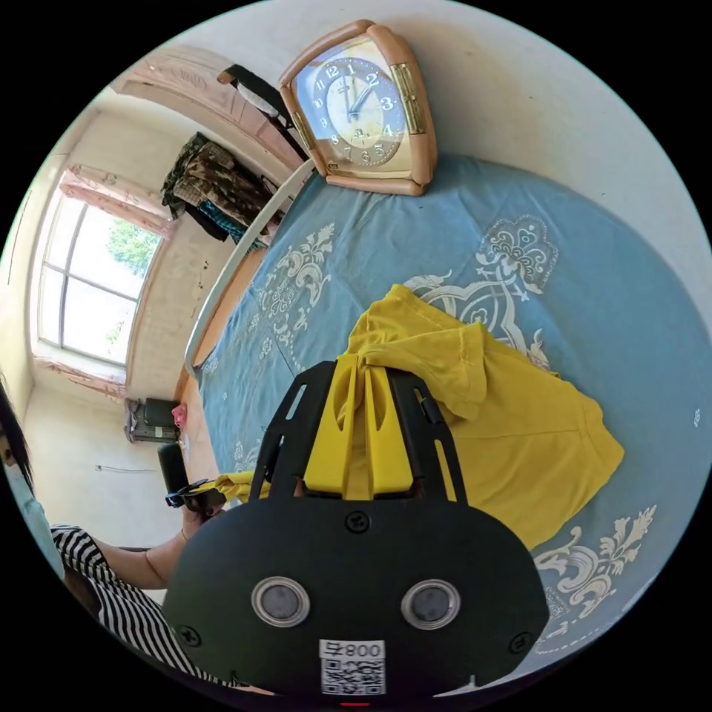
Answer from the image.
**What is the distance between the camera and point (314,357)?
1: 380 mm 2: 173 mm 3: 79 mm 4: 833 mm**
1

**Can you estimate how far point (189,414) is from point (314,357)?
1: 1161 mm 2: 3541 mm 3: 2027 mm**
2

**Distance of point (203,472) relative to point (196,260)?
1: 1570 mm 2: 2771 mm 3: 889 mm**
2

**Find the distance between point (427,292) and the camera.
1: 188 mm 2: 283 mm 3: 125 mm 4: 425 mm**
2

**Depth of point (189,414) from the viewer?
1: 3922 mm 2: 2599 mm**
2

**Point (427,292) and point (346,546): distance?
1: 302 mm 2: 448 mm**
1

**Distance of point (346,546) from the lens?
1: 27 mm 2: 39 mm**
2

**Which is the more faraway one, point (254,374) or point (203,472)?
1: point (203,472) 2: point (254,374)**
1

